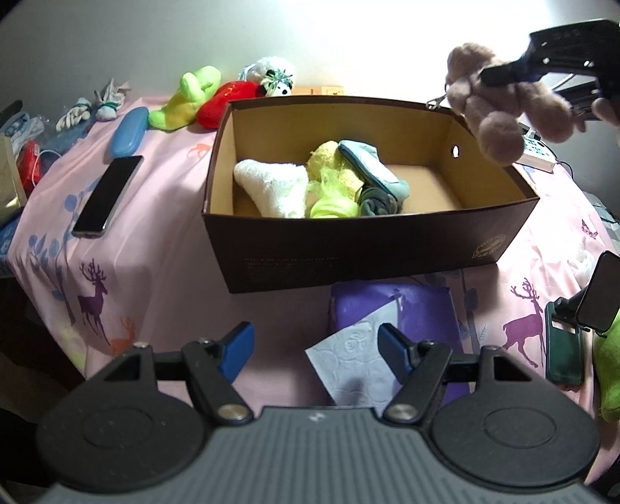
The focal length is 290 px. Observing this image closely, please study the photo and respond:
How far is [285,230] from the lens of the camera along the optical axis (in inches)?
7.83

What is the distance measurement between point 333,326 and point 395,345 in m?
0.098

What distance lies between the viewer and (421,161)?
424mm

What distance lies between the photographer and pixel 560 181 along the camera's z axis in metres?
0.471

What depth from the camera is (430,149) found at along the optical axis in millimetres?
407

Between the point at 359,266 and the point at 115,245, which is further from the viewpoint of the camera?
the point at 115,245

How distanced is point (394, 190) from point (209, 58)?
21.45 inches

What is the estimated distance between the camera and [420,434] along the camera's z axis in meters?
0.053

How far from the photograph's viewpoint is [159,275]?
294 mm

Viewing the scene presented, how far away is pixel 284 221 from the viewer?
19.2 cm

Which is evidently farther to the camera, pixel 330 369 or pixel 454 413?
pixel 330 369

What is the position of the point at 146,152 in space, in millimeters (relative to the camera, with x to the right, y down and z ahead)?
(-316, -191, 433)

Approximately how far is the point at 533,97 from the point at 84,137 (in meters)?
0.799

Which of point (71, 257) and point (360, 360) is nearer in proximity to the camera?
point (360, 360)

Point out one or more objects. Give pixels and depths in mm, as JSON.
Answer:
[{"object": "white cloth", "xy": [275, 186], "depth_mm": 283}]

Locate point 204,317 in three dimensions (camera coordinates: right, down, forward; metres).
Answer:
(-0.111, 0.058, 0.259)

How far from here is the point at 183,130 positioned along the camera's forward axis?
0.486 m

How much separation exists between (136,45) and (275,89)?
1.322ft
